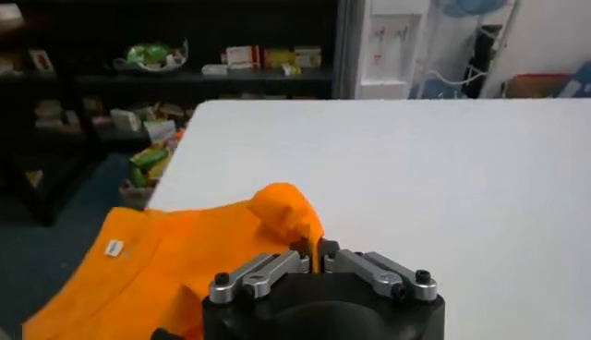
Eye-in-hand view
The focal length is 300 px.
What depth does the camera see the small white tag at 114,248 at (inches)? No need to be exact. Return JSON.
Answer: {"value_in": 12}
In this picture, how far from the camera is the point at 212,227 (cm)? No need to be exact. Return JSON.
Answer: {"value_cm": 32}
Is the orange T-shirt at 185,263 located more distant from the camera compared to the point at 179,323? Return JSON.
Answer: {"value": true}
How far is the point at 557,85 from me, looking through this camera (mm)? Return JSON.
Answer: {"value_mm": 1905}
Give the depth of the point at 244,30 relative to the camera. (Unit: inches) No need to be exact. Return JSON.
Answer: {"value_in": 65}
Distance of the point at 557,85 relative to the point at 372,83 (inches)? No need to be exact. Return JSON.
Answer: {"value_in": 52}
